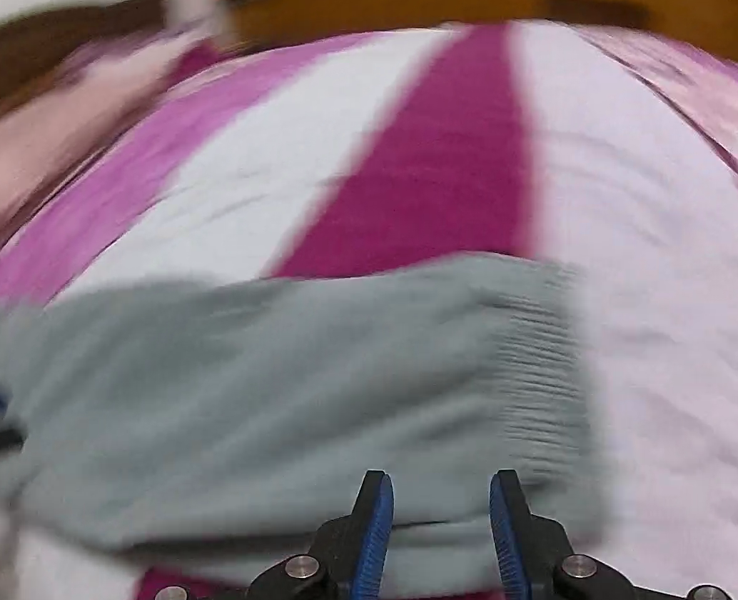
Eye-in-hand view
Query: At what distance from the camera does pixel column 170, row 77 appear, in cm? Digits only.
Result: 143.4
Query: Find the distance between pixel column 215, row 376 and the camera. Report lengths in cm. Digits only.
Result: 20.4
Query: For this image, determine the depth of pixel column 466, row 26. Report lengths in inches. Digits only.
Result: 44.8
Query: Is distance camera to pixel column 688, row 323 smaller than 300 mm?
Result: Yes.
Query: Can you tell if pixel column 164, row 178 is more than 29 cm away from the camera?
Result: Yes.
